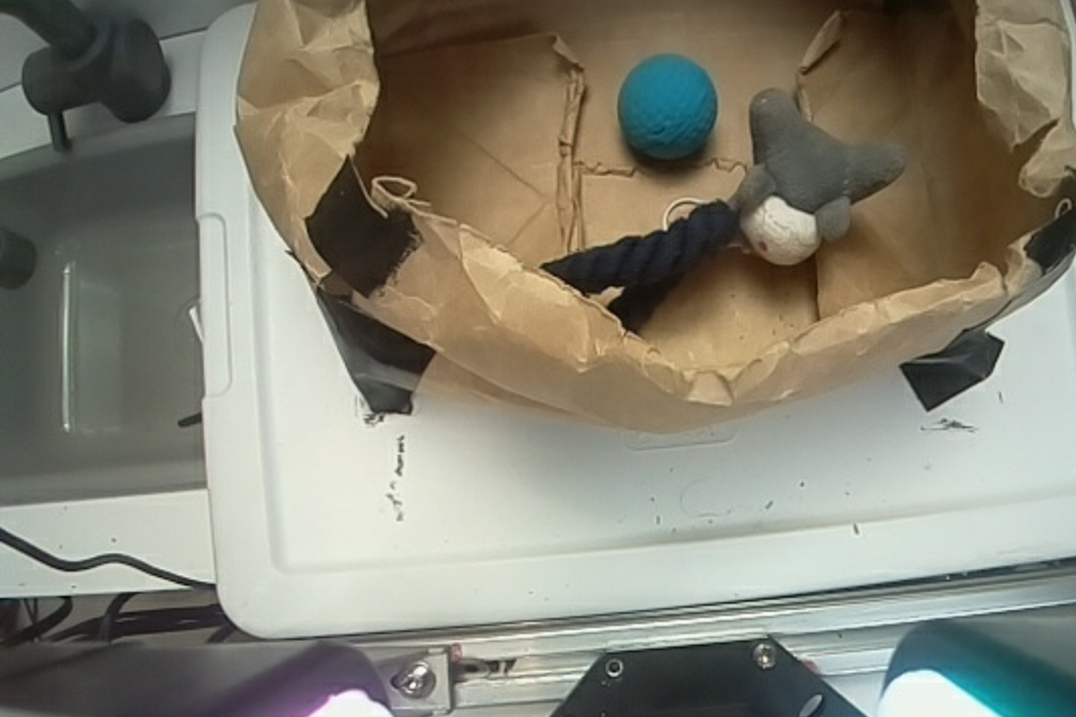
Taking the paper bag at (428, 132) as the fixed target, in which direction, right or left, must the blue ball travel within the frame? left
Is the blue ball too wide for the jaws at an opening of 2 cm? Yes.
